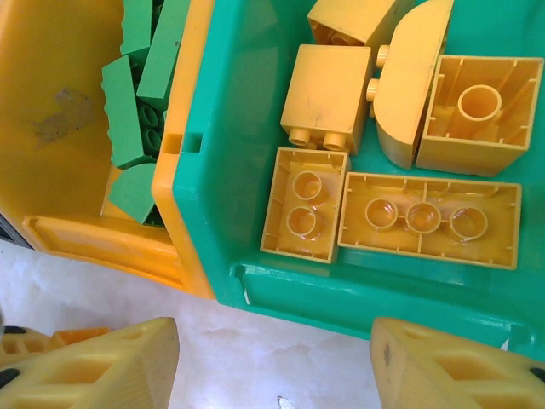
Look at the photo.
### In the wrist view, how should the gripper be shifted to sit in line with the green bin at column 231, row 128?
Translate 15 millimetres to the left and 47 millimetres up.

### With 30 millimetres more along my pointing direction, would I still be short of the green bin at column 231, row 128?
yes

